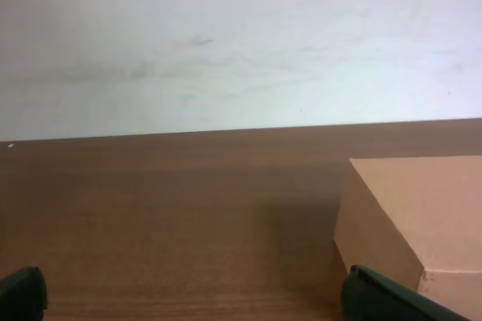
What lateral correction lines the TCP up with the container at (435, 218)?
Right by 0.163 metres

What distance along the pointing axis separates the jaws from the container at (435, 218)?
0.103 metres

